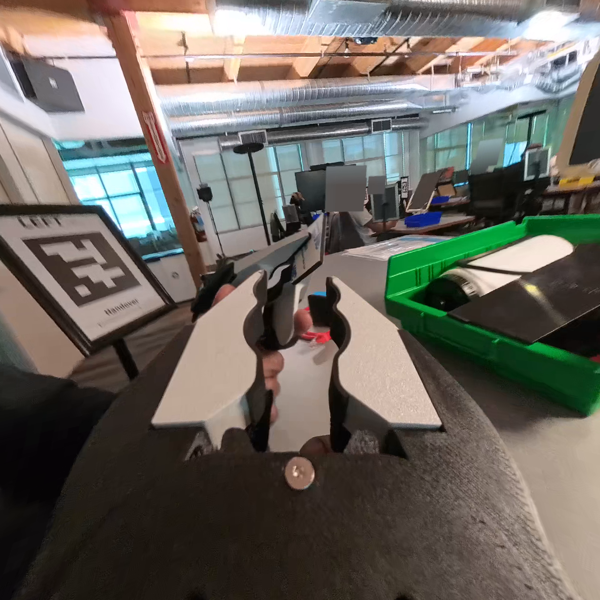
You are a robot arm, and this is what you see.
farther from camera: the point at column 192, row 229 than the point at column 411, row 94? Answer: no
What depth would a depth sensor at the camera report for the point at column 543, row 223? Answer: approx. 0.39 m
How far away does the point at column 596, row 554 sit from the point where this was shot? Answer: approx. 0.12 m
Is the point at column 104, row 307 less than 1 m away from where the picture was taken? Answer: yes
In terms of distance from the camera, by what margin does the point at column 180, row 87 exceed the point at column 157, row 159? Answer: approx. 1.17 m
